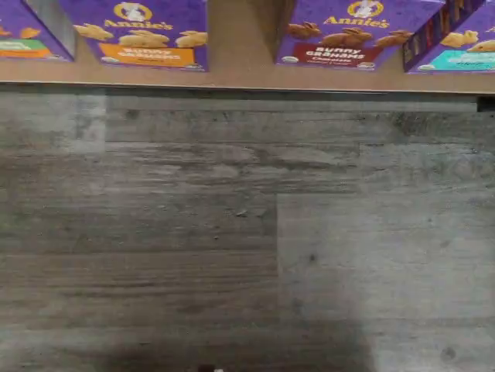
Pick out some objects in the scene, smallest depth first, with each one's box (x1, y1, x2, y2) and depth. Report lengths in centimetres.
- purple cracker box: [60, 0, 208, 71], 49.4 cm
- purple cracker box: [0, 0, 76, 61], 49.9 cm
- purple cracker box: [277, 0, 444, 71], 51.9 cm
- purple cracker box: [403, 0, 495, 74], 52.6 cm

